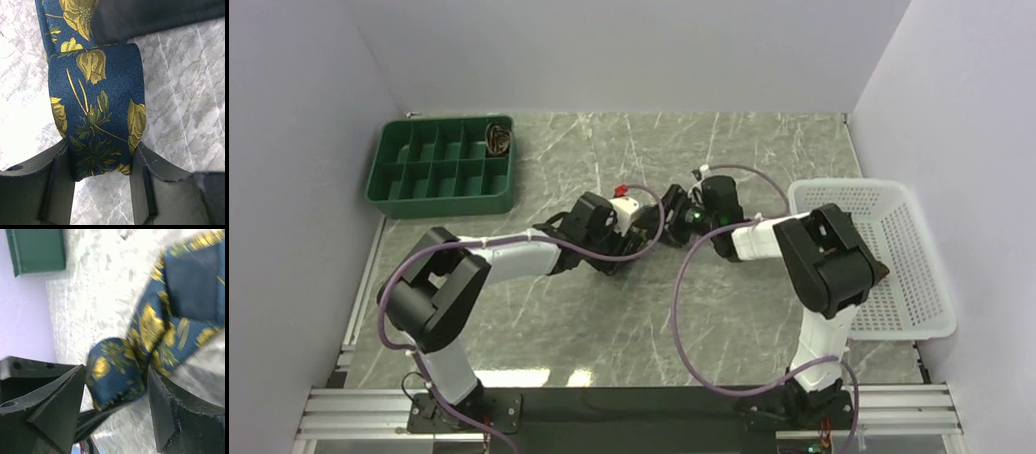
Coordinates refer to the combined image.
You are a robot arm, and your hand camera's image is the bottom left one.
**Question:** How far ahead of your fingertips is the roll seen at column 114, row 371, counting only the way the gripper faces (millimeters)? Reply in plain English.
**Answer:** Still 6 millimeters.

